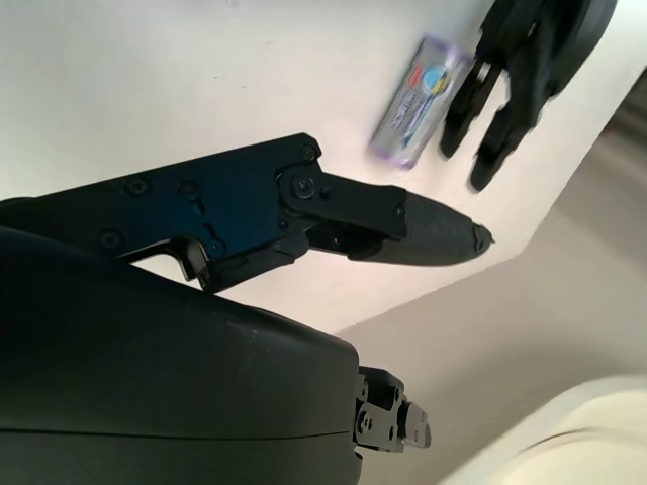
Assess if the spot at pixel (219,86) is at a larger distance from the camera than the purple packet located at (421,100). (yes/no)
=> no
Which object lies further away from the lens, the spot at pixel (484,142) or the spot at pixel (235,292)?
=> The spot at pixel (235,292) is farther.
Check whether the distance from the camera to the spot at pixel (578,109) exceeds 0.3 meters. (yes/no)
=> yes
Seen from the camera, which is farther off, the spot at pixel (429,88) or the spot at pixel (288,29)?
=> Looks like the spot at pixel (429,88).
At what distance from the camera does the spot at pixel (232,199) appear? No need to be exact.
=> The spot at pixel (232,199) sits about 0.08 meters away.
